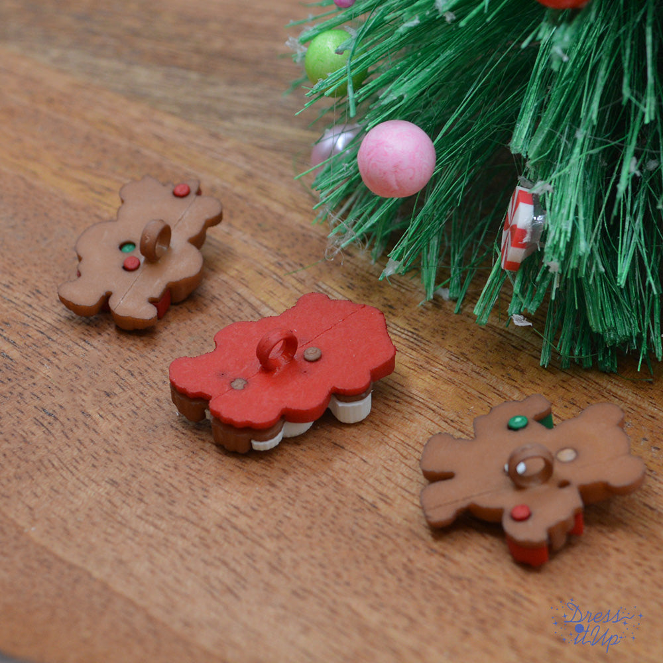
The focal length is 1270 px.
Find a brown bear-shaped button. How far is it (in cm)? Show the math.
Location: (530, 473)
Edge pixels: (423, 490), (640, 459)
Size in pixels = √((640 − 423)² + (490 − 459)²) = 219 px
True size ≈ 2.2 cm
Depth = focal length × true size ÷ size in pixels = 1270 × 2.2 ÷ 219 = 12.8 cm
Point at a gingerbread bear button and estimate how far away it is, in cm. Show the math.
Location: (285, 372)
Edge pixels: (178, 408), (388, 336)
Size in pixels = √((388 − 178)² + (408 − 336)²) = 222 px
True size ≈ 2.4 cm
Depth = focal length × true size ÷ size in pixels = 1270 × 2.4 ÷ 222 = 13.7 cm
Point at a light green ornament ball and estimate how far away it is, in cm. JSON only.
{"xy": [329, 59], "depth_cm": 14.9}
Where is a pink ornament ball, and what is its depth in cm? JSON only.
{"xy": [396, 159], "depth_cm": 13.5}
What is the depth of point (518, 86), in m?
0.140
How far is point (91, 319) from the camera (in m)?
0.149
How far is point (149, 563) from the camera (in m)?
0.122
